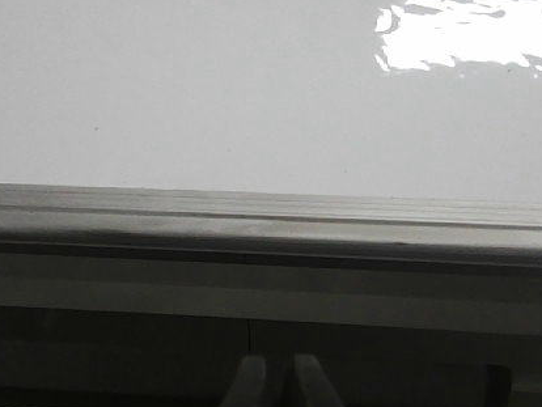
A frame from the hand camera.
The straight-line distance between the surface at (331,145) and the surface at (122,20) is 11 cm.
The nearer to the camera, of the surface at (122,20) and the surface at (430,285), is the surface at (430,285).
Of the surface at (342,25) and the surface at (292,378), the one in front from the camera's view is the surface at (292,378).
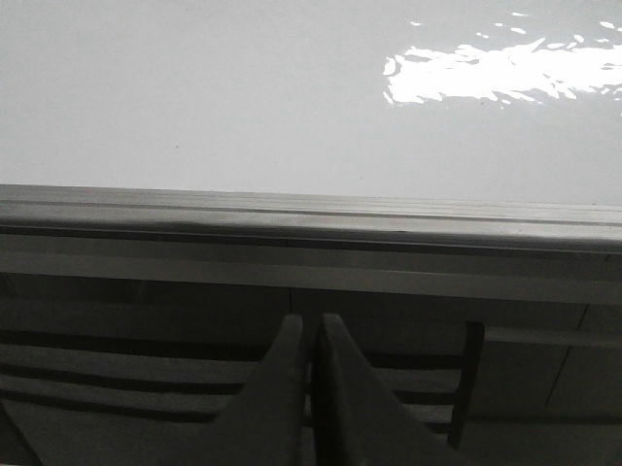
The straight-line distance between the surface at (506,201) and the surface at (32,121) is 26 cm.
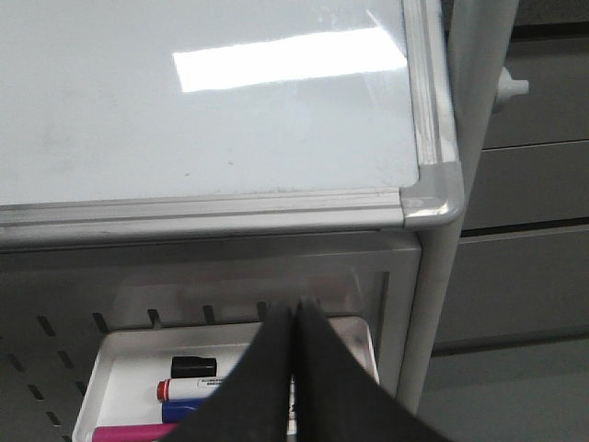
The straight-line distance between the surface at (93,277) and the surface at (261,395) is 27 cm.
